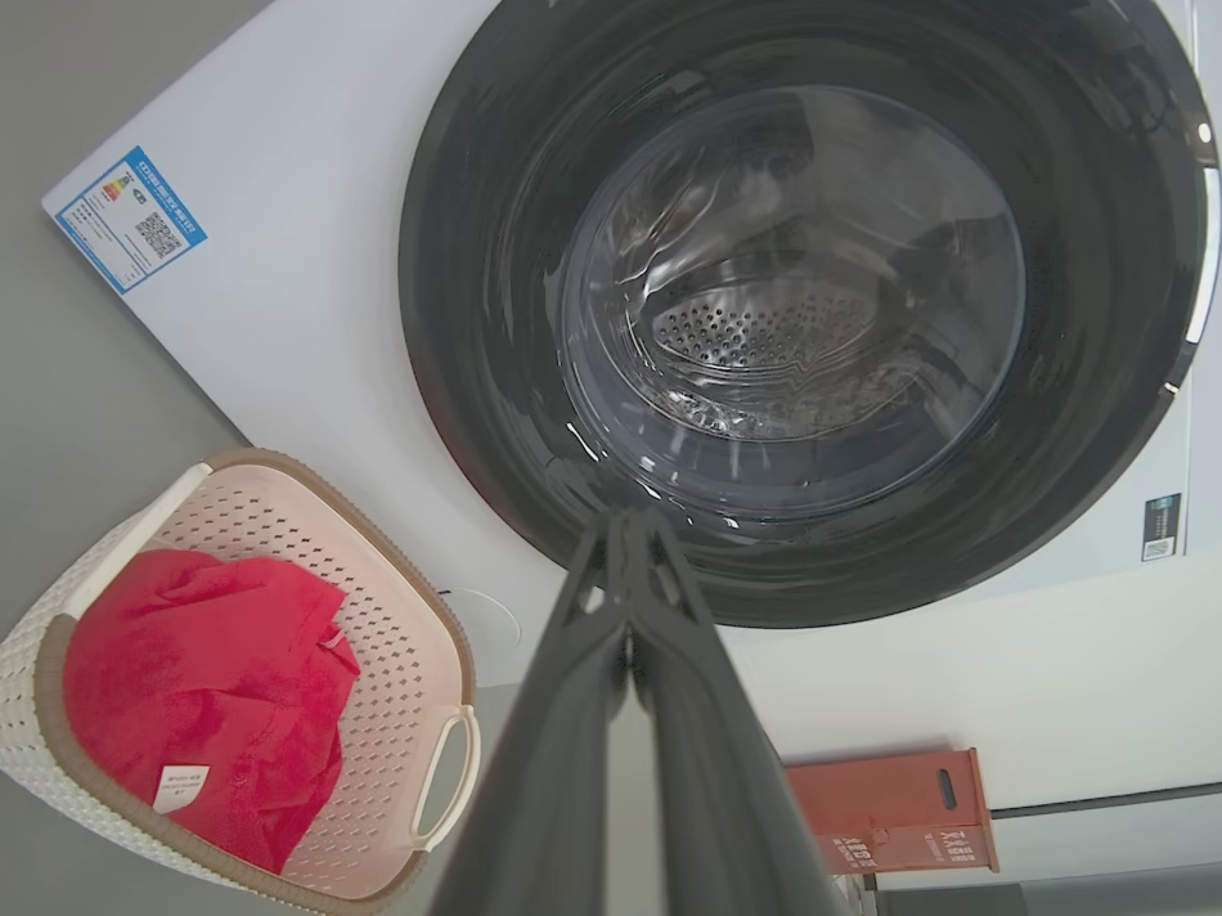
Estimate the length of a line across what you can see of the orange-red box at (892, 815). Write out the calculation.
Real size: about 23.4 cm
Edge pixels: (887, 758), (897, 869)
Size in the image = sqrt((897 - 887)^2 + (869 - 758)^2) = 111 px
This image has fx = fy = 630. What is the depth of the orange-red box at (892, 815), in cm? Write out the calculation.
Distance from the camera = focal length * real size / size in the image = 630 * 23.4 / 111 = 132.8 cm
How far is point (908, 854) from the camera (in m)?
1.315
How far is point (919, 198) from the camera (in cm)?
35.9
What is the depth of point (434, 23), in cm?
33.7
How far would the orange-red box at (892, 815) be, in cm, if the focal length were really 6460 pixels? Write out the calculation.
Distance from the camera = focal length * real size / size in the image = 6460 * 23.4 / 111 = 1361.8 cm
